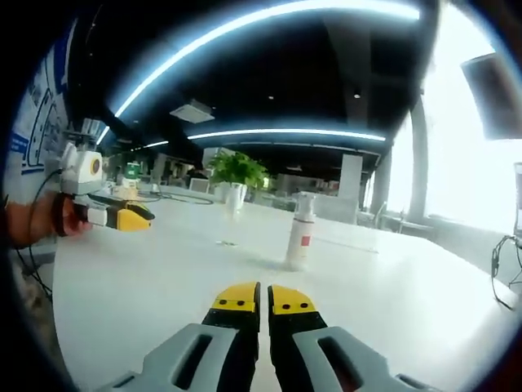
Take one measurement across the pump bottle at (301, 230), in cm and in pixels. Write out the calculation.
Real size ≈ 3.1 cm
Edges: (291, 229), (311, 232)
Size in the image = √((311 - 291)² + (232 - 229)²) = 20 px
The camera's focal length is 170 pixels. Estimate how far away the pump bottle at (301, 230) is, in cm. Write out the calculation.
Depth = focal length × real size / size in the image = 170 × 3.1 / 20 = 26.4 cm
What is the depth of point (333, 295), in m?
0.186
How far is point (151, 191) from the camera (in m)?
0.917
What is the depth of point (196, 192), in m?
1.435
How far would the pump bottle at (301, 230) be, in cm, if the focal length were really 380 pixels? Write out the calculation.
Depth = focal length × real size / size in the image = 380 × 3.1 / 20 = 58.9 cm
